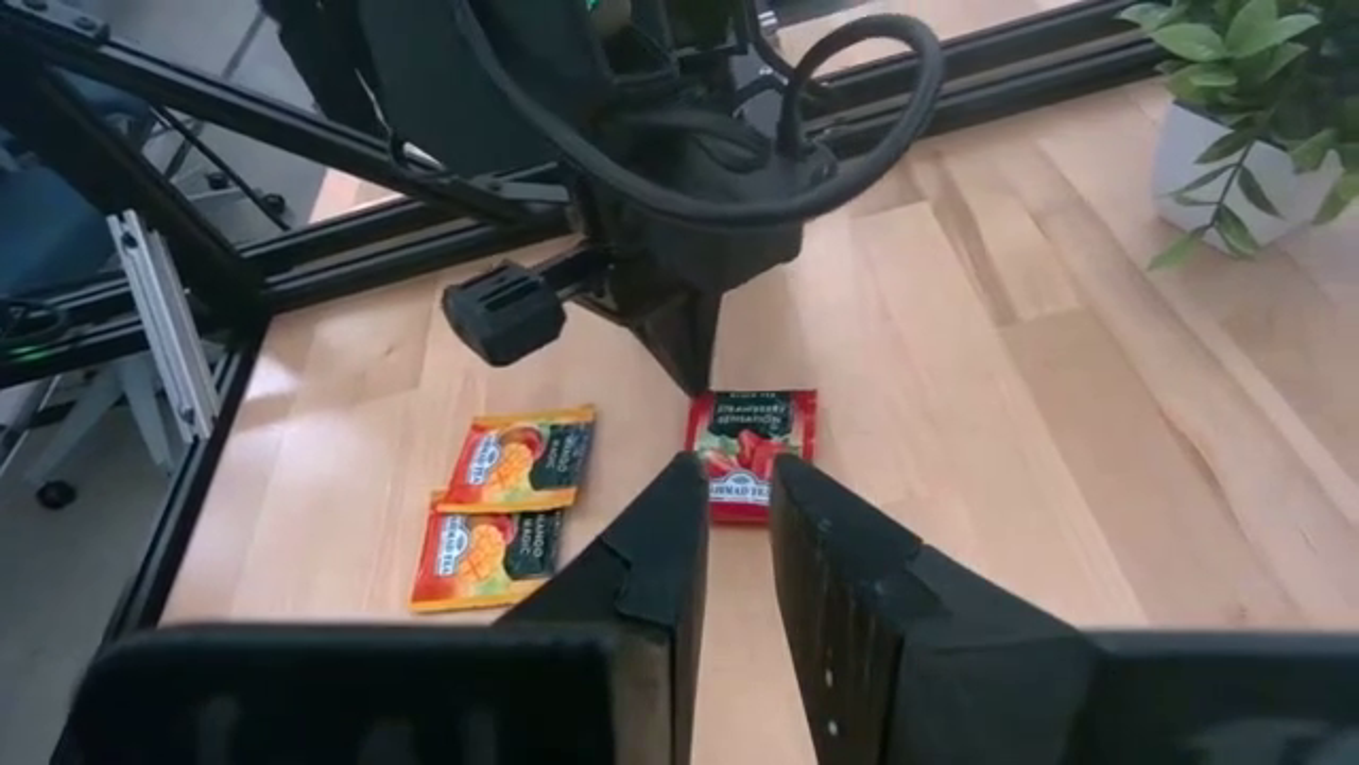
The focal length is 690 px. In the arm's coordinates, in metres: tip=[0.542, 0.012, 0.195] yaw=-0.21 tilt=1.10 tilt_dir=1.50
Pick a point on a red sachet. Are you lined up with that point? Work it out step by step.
Red sachet: at (748, 449)
Spot straight below the gripper: below the image
Offset right in the image ≈ -0.027 m
Offset up in the image ≈ 0.140 m
Image right, in the arm's axes = (cos(yaw), sin(yaw)) = (cos(-0.21), sin(-0.21)) = (0.978, -0.208)
Image up, in the arm's axes = (-sin(yaw), cos(yaw)) = (0.208, 0.978)
Move = offset right · image right + offset up · image up = -0.027 · (0.978, -0.208) + 0.140 · (0.208, 0.978) = (0.003, 0.143) m
Target = tip + move = (0.542, 0.012) + (0.003, 0.143) = (0.545, 0.155) m
Length of the move = √(0.003² + 0.143²) = 0.143 m
Lined up (within 0.02 m)? 0.143 ≥ 0.02, so no
